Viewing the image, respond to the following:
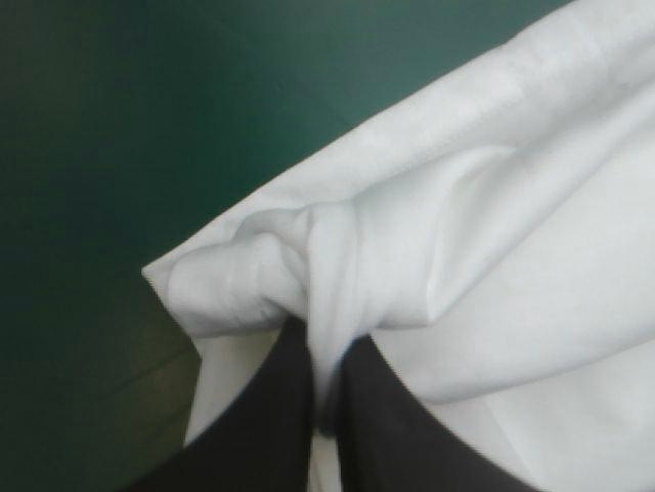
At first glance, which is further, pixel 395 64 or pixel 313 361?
pixel 395 64

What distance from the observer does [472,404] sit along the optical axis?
0.507 ft

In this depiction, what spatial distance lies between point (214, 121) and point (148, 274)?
60 mm

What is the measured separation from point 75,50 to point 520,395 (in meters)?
0.19

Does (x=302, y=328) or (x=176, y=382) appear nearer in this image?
(x=302, y=328)

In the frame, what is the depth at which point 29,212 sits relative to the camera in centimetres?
18.7

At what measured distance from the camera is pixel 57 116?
0.18 metres

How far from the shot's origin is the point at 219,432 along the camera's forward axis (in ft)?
0.24

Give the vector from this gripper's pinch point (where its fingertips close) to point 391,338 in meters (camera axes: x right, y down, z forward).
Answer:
(0.017, 0.000, 0.017)

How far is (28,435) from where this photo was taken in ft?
0.62

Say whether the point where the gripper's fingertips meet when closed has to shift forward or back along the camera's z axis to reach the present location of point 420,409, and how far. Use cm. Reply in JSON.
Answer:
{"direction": "back", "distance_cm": 4.1}

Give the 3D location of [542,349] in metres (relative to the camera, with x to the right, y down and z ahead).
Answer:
(0.059, 0.034, 0.136)

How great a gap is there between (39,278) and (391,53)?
150mm

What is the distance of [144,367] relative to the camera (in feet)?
0.61

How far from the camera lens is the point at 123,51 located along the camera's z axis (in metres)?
0.18

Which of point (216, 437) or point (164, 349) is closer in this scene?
point (216, 437)

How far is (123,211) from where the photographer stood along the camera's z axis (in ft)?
0.60

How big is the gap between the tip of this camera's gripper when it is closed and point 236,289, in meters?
0.03

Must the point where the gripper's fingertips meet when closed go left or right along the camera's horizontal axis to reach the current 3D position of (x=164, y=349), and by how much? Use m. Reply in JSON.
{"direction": "left", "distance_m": 0.060}

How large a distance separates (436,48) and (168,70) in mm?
94

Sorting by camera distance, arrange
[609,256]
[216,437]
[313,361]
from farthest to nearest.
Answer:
1. [609,256]
2. [313,361]
3. [216,437]

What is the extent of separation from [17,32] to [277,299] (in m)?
0.15

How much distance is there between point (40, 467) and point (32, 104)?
134mm

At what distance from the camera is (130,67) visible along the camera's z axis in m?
0.18

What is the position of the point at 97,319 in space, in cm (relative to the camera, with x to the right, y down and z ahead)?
(-8.2, 3.6, 18.6)

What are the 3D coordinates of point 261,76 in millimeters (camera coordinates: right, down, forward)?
(-22, -51, 179)

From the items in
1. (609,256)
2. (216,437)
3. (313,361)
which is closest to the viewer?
(216,437)
